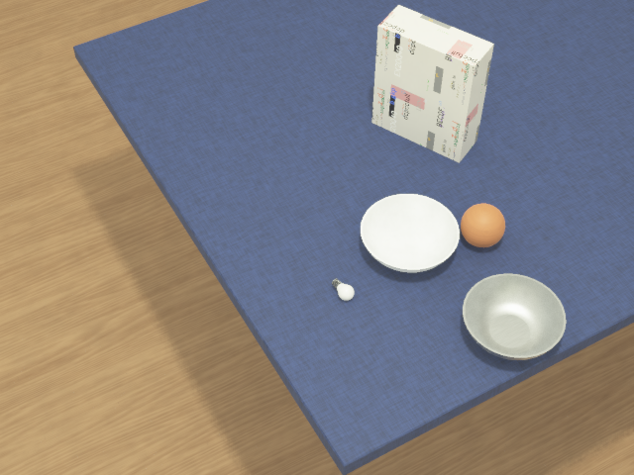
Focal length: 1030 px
- Does the ball fit in 0.2 m of space side to side? Answer yes or no.
= yes
- what depth is the ball at
(Unit: metres) No need to be exact. Number only.
= 1.5
